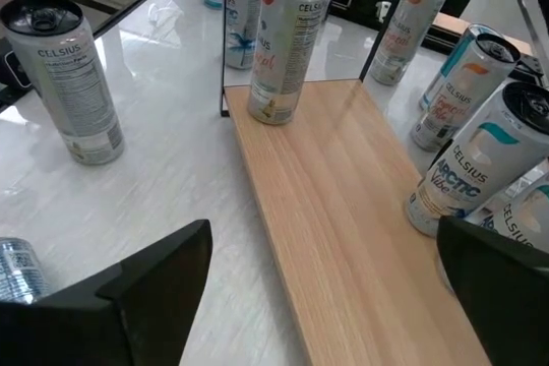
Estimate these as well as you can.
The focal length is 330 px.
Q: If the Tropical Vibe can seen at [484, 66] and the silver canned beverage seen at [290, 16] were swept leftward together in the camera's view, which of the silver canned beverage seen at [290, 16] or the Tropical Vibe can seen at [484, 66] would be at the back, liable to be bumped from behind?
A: The Tropical Vibe can.
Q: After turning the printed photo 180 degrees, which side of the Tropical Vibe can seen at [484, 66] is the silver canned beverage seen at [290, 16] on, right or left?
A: Right.
